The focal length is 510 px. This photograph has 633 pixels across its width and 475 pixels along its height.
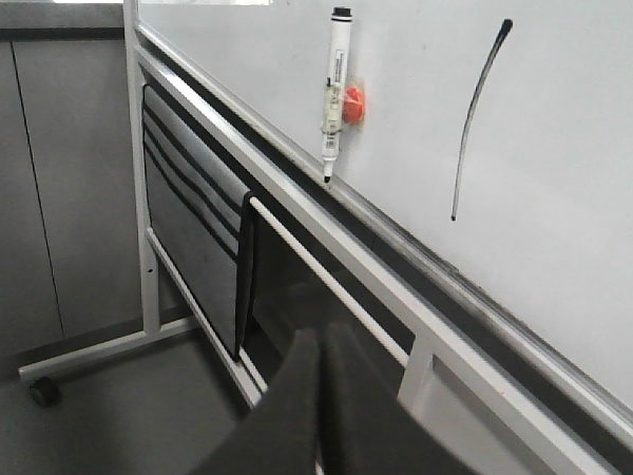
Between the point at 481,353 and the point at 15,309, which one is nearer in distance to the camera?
the point at 481,353

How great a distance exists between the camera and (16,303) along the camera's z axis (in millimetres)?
1154

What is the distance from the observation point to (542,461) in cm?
35.0

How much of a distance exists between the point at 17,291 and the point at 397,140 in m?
1.048

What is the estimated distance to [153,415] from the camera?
1.285 metres

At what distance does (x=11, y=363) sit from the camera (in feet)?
4.084

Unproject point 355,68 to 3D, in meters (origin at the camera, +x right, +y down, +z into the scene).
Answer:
(0.031, -0.135, 0.410)

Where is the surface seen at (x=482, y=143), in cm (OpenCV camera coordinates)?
(10.3, -5.9, 31.9)

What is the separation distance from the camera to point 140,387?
1344 mm

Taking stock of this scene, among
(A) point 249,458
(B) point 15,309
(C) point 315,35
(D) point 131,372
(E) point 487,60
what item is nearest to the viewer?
(A) point 249,458

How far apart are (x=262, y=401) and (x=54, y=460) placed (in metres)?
1.296

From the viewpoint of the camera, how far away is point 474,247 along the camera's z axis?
34.5 centimetres

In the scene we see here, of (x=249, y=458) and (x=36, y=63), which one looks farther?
(x=36, y=63)

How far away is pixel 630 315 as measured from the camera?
267 mm

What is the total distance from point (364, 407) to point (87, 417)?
1.361 m

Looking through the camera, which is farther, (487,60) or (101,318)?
(101,318)

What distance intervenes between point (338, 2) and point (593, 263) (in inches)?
10.90

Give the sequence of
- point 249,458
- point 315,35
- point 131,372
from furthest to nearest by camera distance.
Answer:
point 131,372 > point 315,35 > point 249,458

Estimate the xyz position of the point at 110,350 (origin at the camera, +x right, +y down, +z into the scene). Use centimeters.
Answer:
(-53.4, 29.3, 136.4)

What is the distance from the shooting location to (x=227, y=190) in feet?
2.264

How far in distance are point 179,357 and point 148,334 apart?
0.111 meters

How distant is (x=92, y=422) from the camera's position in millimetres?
1249
